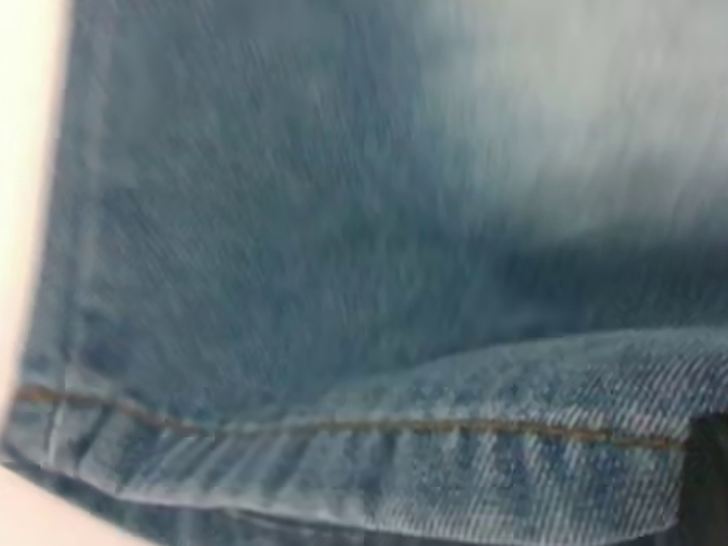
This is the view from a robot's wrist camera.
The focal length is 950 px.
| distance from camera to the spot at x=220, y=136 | 7.5 inches. |
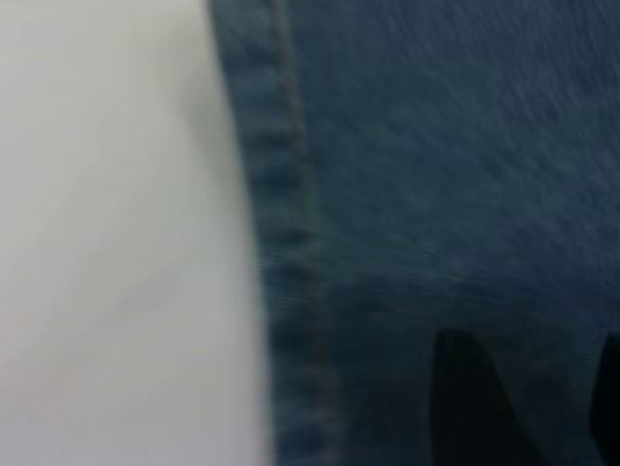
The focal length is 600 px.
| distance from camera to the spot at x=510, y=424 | 3.5 inches. |
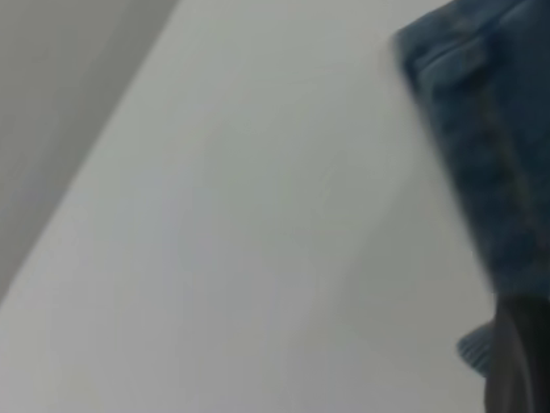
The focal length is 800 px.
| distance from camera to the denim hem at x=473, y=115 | 8.6 inches. |
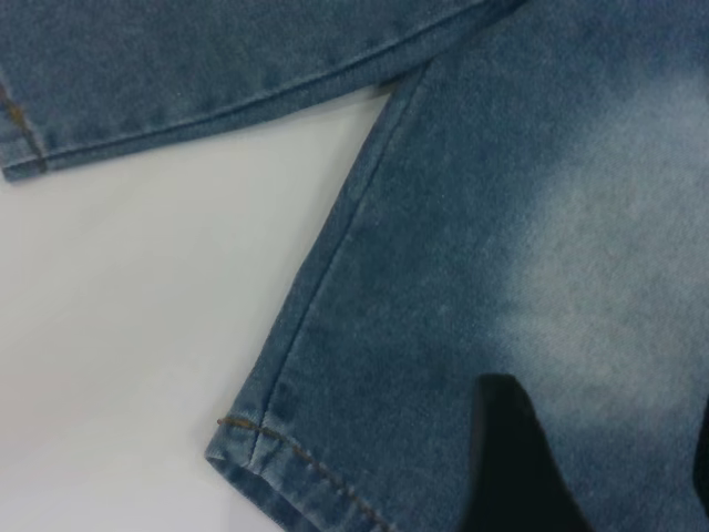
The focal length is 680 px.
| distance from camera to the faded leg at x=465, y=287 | 10.5 inches. |
